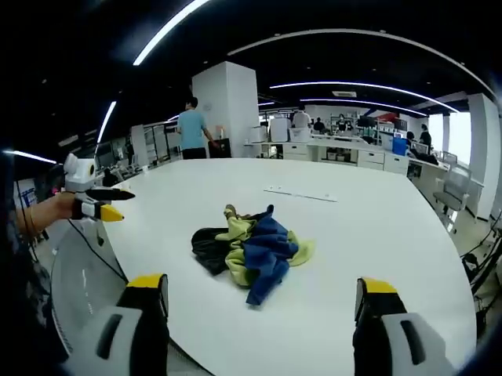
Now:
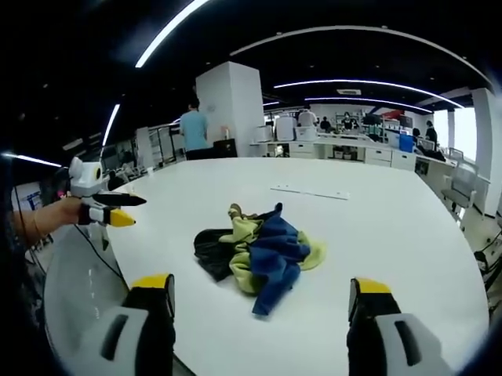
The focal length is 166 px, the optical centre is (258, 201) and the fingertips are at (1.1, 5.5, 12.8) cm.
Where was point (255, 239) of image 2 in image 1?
[249, 237]
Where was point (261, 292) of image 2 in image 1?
[254, 284]
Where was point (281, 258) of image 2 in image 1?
[272, 255]
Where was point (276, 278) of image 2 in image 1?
[267, 272]
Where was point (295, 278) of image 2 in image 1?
[284, 273]
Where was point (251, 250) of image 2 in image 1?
[245, 247]
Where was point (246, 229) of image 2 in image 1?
[240, 228]
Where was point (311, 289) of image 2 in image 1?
[300, 283]
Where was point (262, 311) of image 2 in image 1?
[255, 301]
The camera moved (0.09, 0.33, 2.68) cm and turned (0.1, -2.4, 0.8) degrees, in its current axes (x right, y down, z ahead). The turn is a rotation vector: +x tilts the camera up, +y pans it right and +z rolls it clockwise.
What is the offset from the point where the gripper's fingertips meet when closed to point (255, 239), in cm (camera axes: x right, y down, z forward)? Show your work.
In image 1: (249, 237)
Lens distortion: small
With the camera's turn undone = (249, 237) rotated by (-0.1, 2.4, -0.8) degrees = (256, 237)
Parallax in y = 237 - 239 = -2 px, too small to triangulate
Estimated depth ≈ 28.7 cm
Right of the camera ≈ -0.6 cm
Down from the camera ≈ 6.8 cm
From the fingertips = (right, down, depth) - fingertips = (-0.6, 6.8, 28.7) - (1.1, 5.5, 12.8) = (-1.7, 1.3, 15.9) cm
Between the fingers? no
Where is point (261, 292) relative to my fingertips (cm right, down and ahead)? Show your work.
In image 1: (254, 284)
Lens distortion: too large to triangulate
Estimated depth ≈ 20.5 cm
Right of the camera ≈ 0.4 cm
Down from the camera ≈ 12.7 cm
From the fingertips = (right, down, depth) - fingertips = (0.4, 12.7, 20.5) - (1.1, 5.5, 12.8) = (-0.7, 7.2, 7.7) cm
Between the fingers? no
